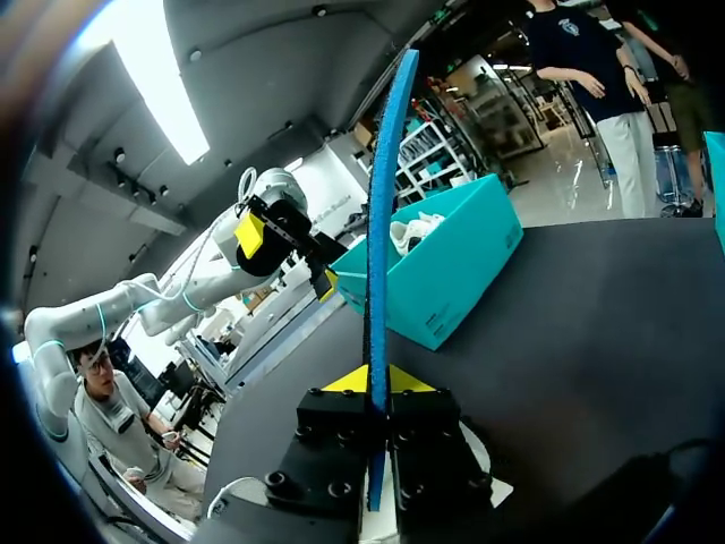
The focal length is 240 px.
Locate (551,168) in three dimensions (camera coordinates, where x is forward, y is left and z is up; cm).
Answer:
(252.6, -247.5, 160.6)

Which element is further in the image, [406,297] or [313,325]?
[313,325]

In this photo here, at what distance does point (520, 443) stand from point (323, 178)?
489.8 cm

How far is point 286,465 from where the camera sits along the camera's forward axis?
0.168ft

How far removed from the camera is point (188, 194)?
3.200 m

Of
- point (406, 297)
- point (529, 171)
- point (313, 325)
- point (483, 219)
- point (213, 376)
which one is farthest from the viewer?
point (529, 171)

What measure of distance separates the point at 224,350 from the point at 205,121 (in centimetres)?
338.4

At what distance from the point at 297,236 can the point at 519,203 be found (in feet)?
9.318

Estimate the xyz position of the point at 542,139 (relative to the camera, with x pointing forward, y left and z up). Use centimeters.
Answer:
(353.2, -341.4, 293.8)

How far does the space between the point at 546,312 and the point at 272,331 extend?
4.090ft

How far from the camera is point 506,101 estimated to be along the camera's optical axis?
3.208 metres

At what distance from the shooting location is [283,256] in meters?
0.307

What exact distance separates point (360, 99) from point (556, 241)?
4572mm

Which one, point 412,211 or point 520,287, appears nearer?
point 520,287

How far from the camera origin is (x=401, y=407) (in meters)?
0.074

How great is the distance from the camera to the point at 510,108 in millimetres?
3272

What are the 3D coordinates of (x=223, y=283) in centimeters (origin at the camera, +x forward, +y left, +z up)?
(43.2, 33.6, -1.1)

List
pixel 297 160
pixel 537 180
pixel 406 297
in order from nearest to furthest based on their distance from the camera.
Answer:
pixel 406 297 → pixel 537 180 → pixel 297 160

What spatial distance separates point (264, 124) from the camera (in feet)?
10.730

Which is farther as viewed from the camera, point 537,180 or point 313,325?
point 537,180

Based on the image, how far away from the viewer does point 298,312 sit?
113.7 centimetres

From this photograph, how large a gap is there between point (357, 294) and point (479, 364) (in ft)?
0.891

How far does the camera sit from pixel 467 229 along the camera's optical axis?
336 mm
